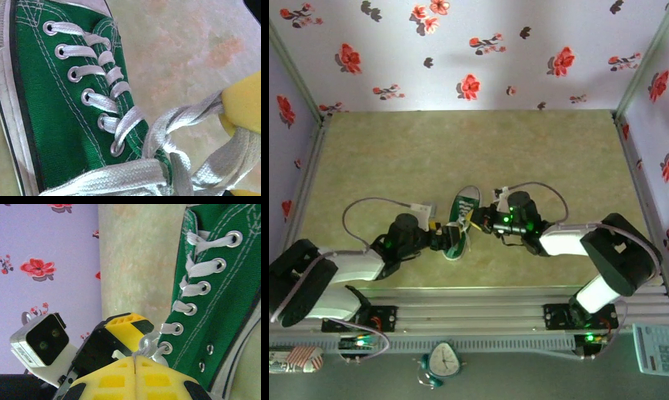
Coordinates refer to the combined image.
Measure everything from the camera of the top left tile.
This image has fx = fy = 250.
Prompt: Is the fingertip distance to the sneaker at (63, 140) shorter than 86 mm?
[A] No
[B] Yes
Response: [B] Yes

